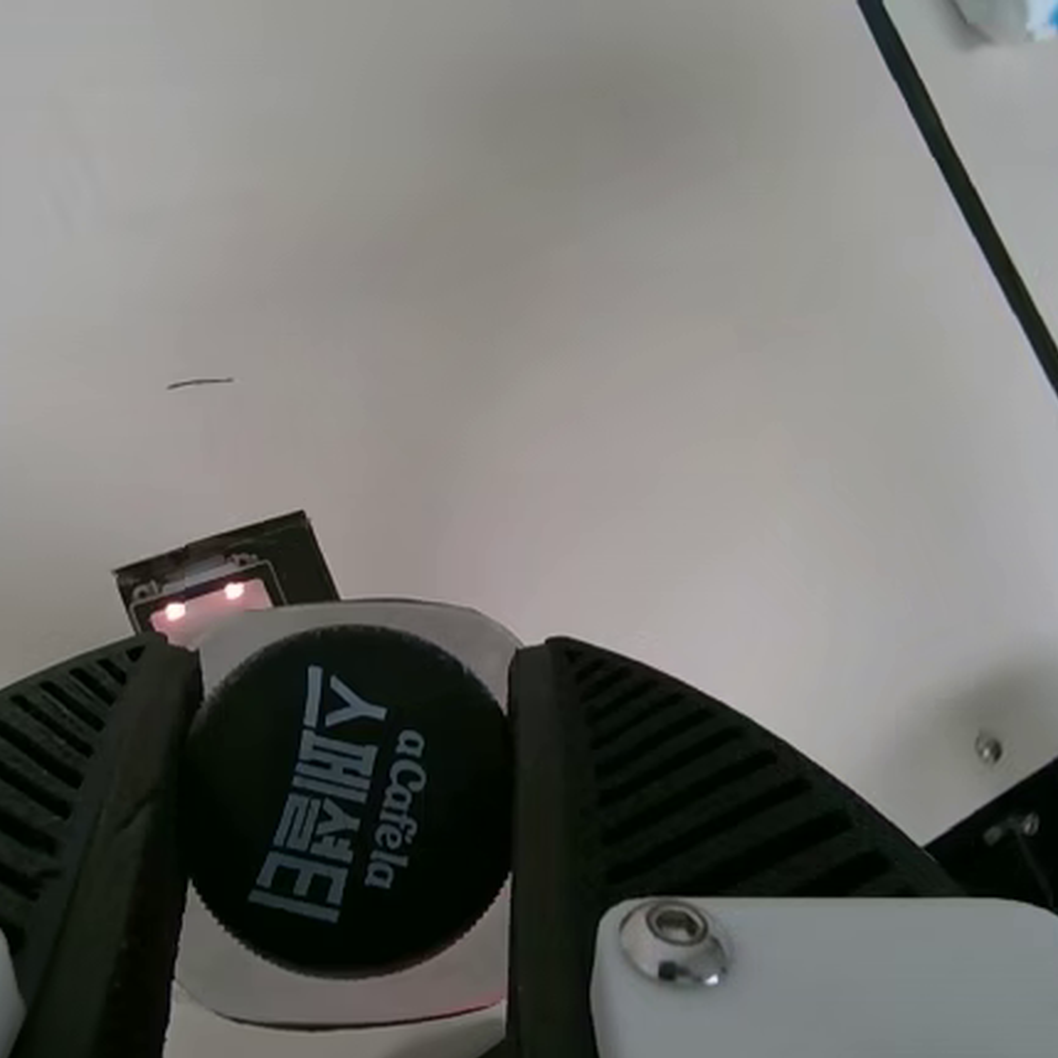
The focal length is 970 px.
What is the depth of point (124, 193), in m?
0.351
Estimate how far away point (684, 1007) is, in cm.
6.3
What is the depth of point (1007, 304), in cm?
47.1
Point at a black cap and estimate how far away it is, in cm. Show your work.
Pixel: (348, 758)
Endpoints: (347, 627), (347, 975)
Span in the image = 975 − 627 = 348 px
Actual span ≈ 3.8 cm
Distance from the camera = focal length × actual span / span in the image = 970 × 3.8 / 348 = 10.6 cm
